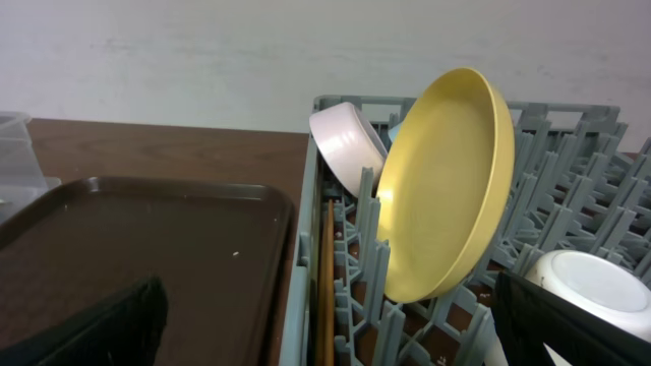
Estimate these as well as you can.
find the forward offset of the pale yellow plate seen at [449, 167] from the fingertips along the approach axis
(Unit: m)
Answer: Roughly 0.183 m.
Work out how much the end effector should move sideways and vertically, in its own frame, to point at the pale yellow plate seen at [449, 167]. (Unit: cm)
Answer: It's 10.4 cm right and 3.2 cm down in the gripper's frame.
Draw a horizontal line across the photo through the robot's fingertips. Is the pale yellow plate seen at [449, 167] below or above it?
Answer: The pale yellow plate seen at [449, 167] appears above the robot's fingertips in the photo.
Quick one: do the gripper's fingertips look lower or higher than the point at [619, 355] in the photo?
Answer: The gripper's fingertips are higher in the photo.
